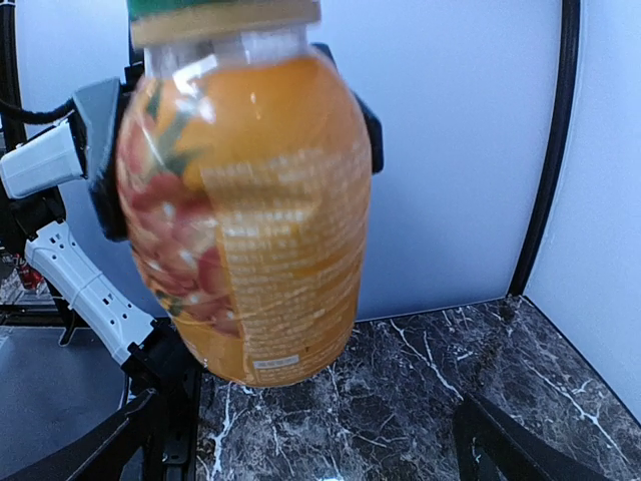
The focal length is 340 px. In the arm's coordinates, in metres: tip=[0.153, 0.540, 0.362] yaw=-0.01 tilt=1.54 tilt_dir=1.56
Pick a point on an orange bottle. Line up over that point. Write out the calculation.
Orange bottle: pixel (243, 162)
Where the gripper would land: (312, 415)
Offset right in the picture ≈ -0.014 m
Offset up in the picture ≈ -0.001 m
Picture right, in the arm's axes = (cos(yaw), sin(yaw)) = (cos(-0.01), sin(-0.01)) = (1.000, -0.010)
Picture up, in the arm's axes = (-sin(yaw), cos(yaw)) = (0.010, 1.000)
Move = offset right * picture right + offset up * picture up = -0.014 * (1.000, -0.010) + (-0.001) * (0.010, 1.000) = (-0.014, -0.001) m
Goal = tip + move = (0.153, 0.540) + (-0.014, -0.001) = (0.139, 0.539) m
Length of the move = sqrt((-0.014)^2 + (-0.001)^2) = 0.014 m
Already lined up (within 0.02 m)? 0.014 < 0.02, so yes
